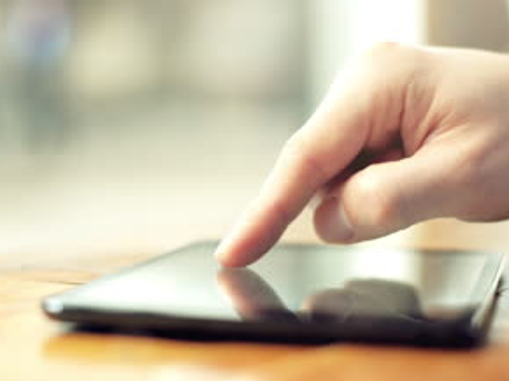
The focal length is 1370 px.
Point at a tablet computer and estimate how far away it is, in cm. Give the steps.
Pixel: (295, 295)
Endpoints: (43, 302), (495, 288)
Span in the image = √((495 - 43)² + (302 - 288)²) = 452 px
True span ≈ 19.5 cm
Distance from the camera = focal length × true span / span in the image = 1370 × 19.5 / 452 = 59.1 cm
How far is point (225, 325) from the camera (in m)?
0.548
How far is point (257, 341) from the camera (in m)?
0.546
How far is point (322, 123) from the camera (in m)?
0.654
